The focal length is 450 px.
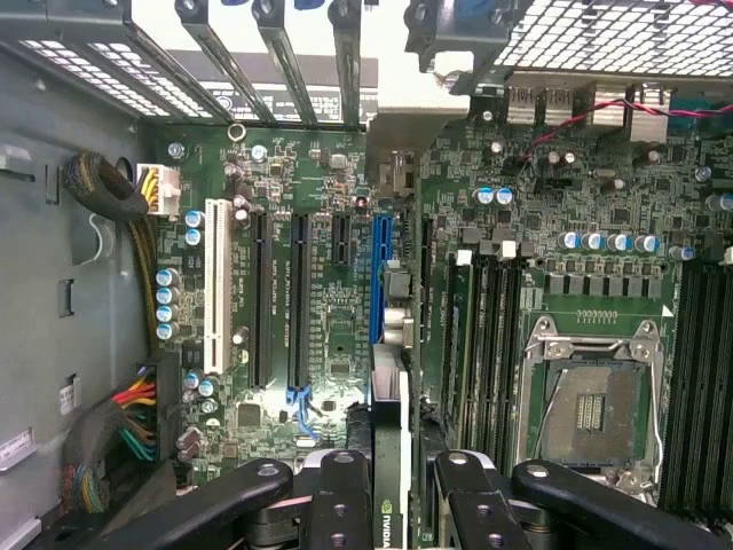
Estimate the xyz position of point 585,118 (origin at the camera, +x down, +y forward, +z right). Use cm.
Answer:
(-7.5, 20.7, 10.2)

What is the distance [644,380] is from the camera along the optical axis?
239 mm

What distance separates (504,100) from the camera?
0.720ft

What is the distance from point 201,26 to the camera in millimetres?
121

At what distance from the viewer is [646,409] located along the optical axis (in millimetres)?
240

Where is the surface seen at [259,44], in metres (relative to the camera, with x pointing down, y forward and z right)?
(-0.070, 0.133, -0.031)

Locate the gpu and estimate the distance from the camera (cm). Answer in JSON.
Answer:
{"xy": [389, 430], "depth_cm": 12.4}

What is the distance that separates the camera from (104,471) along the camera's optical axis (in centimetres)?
18.8

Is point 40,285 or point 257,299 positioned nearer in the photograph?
point 40,285

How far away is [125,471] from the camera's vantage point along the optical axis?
19.8 centimetres

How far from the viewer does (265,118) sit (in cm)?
21.5

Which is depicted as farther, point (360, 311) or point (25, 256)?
point (360, 311)

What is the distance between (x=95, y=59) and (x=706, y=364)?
30.8cm

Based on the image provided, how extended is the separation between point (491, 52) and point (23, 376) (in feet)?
0.60

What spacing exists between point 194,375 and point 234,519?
0.15 m

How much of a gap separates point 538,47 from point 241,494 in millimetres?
178

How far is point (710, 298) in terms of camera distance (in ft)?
0.77

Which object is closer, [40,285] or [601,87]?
[40,285]
